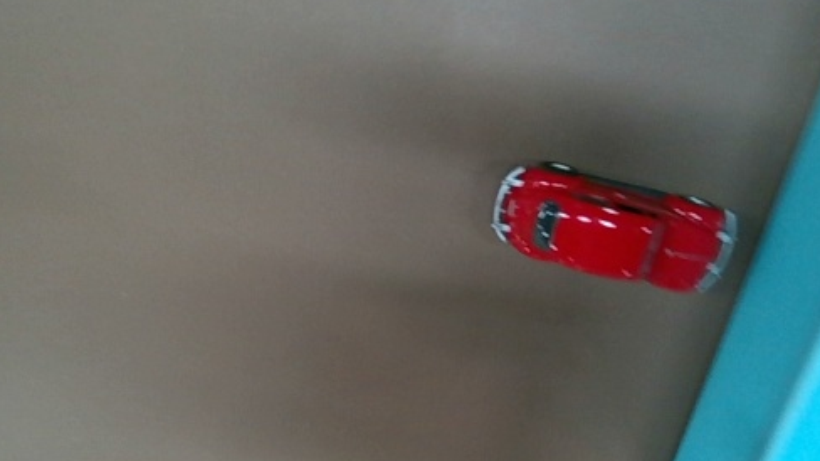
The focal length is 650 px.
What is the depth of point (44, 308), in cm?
40.6
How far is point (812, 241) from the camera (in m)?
0.270
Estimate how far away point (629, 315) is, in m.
0.355
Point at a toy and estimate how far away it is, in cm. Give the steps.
Position in the image: (590, 224)
Edge pixels: (496, 198), (727, 257)
Apparent size = √((727 − 496)² + (257 − 198)²) = 238 px
True size ≈ 11.2 cm
Distance = focal length × true size / apparent size = 650 × 11.2 / 238 = 30.6 cm
